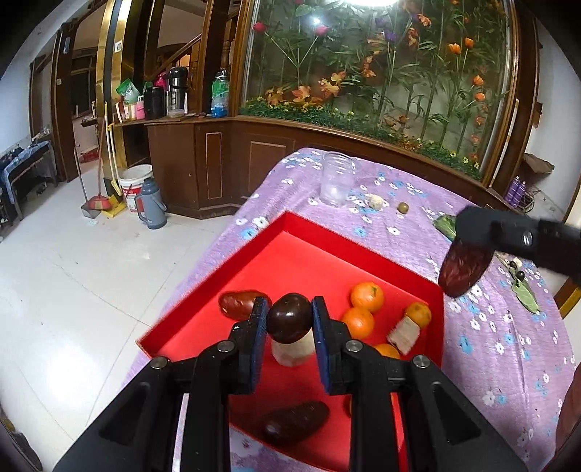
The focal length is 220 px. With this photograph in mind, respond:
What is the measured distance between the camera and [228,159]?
138.6 cm

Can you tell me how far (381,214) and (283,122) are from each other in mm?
1026

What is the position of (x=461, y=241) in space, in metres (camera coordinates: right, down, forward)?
(0.085, -0.002, 0.087)

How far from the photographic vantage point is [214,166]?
4.512ft

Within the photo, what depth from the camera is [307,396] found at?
5.95 inches

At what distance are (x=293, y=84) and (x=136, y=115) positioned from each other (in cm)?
111.5

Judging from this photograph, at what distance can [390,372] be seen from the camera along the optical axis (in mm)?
67

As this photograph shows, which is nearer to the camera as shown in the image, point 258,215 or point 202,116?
point 258,215

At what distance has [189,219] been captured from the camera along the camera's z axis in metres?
1.54

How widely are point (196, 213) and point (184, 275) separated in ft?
1.82

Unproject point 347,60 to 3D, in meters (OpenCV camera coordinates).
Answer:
(0.330, -1.053, 0.920)

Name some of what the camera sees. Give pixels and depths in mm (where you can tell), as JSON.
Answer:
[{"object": "smooth dark plum", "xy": [290, 317], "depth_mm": 104}, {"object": "small green fruit", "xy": [402, 207], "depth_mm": 431}, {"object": "clear jar", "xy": [337, 179]}, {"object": "worktop", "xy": [508, 348]}, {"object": "red tray", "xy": [326, 243], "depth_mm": 283}]

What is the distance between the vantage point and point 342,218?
1.232 ft

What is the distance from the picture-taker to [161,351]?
0.15 metres

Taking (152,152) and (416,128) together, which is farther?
(152,152)

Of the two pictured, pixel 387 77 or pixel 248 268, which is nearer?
pixel 248 268

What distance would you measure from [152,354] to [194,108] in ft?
5.19

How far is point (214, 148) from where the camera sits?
1282 millimetres
